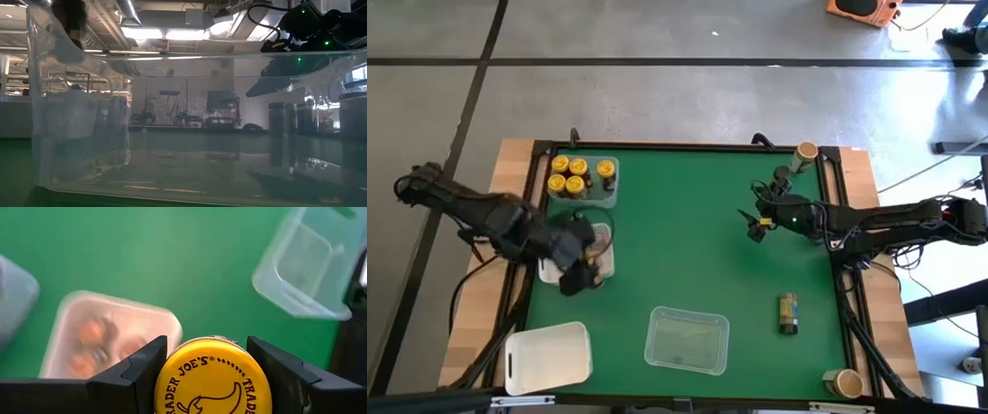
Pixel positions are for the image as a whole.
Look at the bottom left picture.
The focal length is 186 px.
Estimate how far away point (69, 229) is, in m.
0.296
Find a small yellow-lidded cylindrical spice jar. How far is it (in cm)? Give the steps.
Location: (211, 379)
Edge pixels: (159, 374), (265, 374)
Apparent span = 265 - 159 = 106 px
Physical span: about 4.2 cm
Distance from the camera = focal length * physical span / apparent span = 186 * 4.2 / 106 = 7.4 cm
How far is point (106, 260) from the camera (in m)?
0.300
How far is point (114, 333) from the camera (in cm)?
29.1
